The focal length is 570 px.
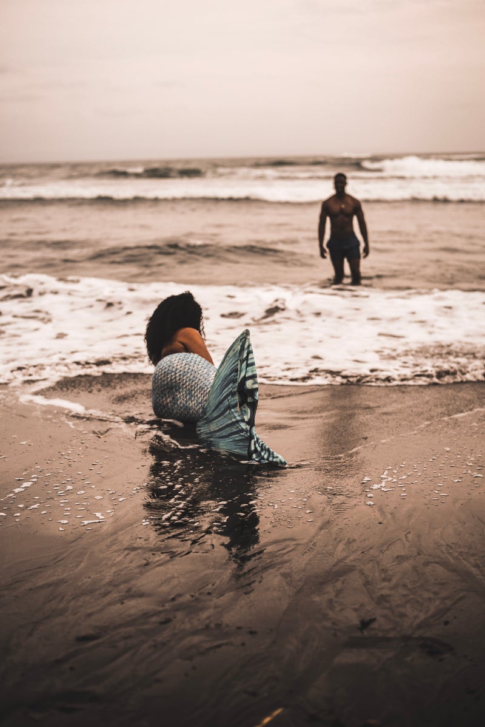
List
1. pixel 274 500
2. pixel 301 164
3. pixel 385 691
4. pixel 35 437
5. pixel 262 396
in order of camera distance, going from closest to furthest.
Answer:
pixel 385 691
pixel 274 500
pixel 35 437
pixel 262 396
pixel 301 164

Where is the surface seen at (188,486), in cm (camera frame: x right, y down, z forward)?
(-28, 64, 301)

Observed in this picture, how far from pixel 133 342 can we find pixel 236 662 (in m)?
4.78

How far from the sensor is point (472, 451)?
3.43 metres

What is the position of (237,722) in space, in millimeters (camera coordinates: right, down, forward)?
(-12, 978, 1565)

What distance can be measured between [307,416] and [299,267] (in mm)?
7373

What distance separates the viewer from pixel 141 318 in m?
7.25

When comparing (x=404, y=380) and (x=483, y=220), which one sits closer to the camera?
(x=404, y=380)

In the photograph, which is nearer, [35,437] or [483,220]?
[35,437]

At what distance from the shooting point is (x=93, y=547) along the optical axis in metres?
2.42

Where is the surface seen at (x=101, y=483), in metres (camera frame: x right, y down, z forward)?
(-0.75, 0.64, 3.05)

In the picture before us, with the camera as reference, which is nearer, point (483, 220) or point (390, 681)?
point (390, 681)

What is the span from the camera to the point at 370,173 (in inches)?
1348

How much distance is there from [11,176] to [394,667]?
42897 mm

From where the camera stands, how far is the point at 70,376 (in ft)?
16.8

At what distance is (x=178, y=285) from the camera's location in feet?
30.6

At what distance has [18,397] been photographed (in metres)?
4.57

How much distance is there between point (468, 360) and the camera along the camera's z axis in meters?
5.41

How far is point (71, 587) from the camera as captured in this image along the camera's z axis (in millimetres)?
2141

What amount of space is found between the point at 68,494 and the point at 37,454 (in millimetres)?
615

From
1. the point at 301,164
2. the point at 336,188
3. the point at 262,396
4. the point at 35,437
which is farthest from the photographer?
the point at 301,164

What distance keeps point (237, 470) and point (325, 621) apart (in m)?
1.32

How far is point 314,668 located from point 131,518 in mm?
1202
